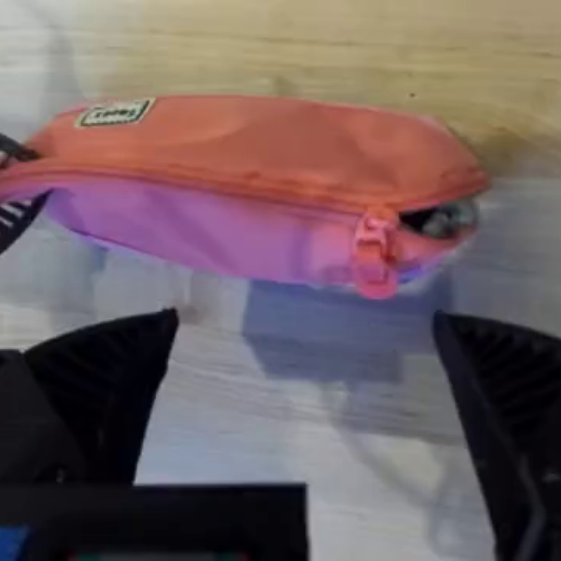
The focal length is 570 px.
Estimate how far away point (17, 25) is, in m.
0.335
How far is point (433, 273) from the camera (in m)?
0.286
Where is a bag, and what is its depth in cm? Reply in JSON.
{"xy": [259, 187], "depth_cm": 21.6}
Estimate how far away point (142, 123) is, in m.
0.255
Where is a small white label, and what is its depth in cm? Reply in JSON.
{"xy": [117, 114], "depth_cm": 26.8}
